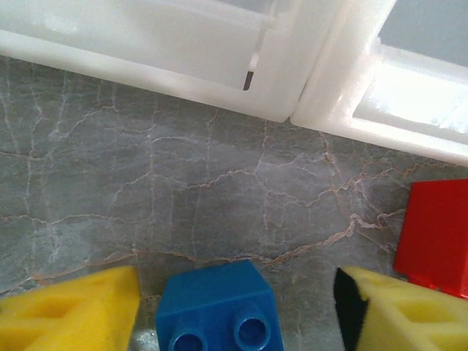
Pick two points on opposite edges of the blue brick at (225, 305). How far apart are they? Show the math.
Actual span ~ 3.3 cm
Edges: (158, 305), (275, 305)
Span in pixels = 275 - 158 = 117 px
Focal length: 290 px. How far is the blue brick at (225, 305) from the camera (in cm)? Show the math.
Depth = focal length * actual span / span in pixels = 290 * 3.3 / 117 = 8.2 cm
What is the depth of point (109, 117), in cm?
11.3
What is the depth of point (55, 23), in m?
0.076
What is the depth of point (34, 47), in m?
0.080
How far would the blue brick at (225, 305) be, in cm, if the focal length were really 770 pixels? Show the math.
Depth = focal length * actual span / span in pixels = 770 * 3.3 / 117 = 21.7 cm
